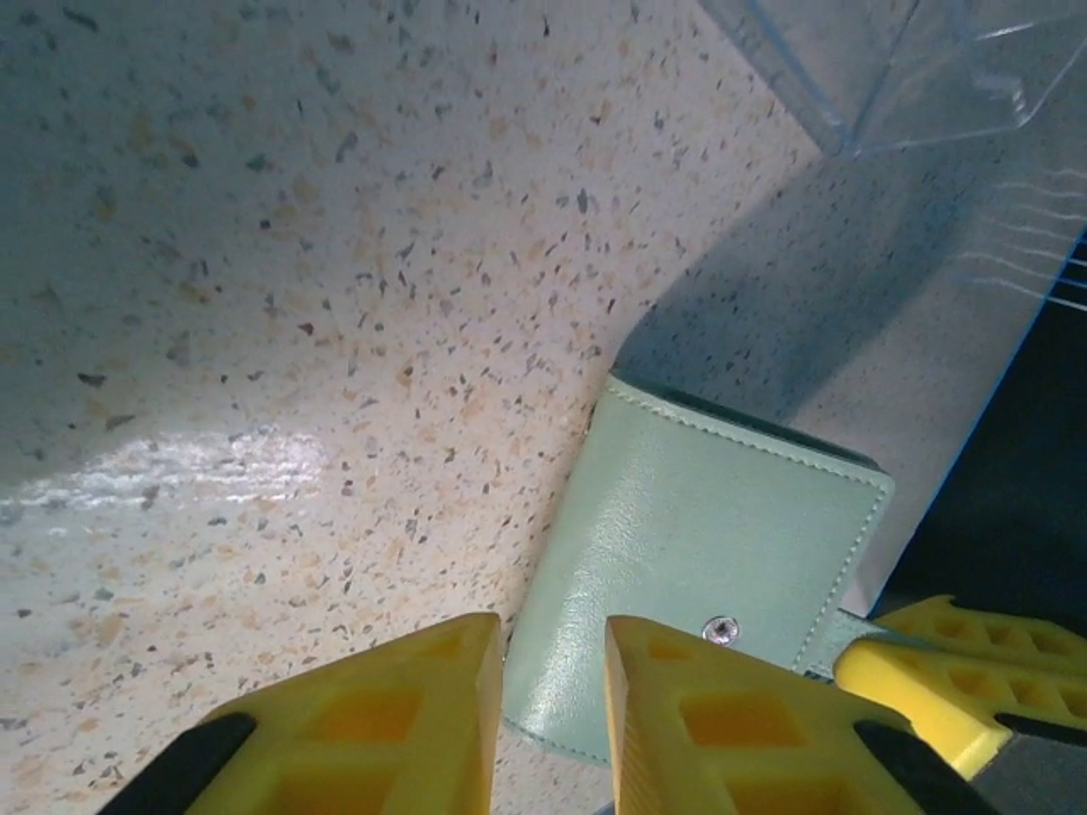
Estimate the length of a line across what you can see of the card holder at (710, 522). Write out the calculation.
Real span ≈ 7.3 cm
Opposite edges: (547, 544), (815, 642)
Apparent span = √((815 - 547)² + (642 - 544)²) = 285 px
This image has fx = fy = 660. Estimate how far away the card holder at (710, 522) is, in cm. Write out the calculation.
Distance from the camera = focal length × real span / apparent span = 660 × 7.3 / 285 = 16.9 cm
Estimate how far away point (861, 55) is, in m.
0.189
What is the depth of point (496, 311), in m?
0.136
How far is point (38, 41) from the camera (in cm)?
7.2
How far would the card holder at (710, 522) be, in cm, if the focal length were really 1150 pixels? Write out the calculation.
Distance from the camera = focal length × real span / apparent span = 1150 × 7.3 / 285 = 29.5 cm
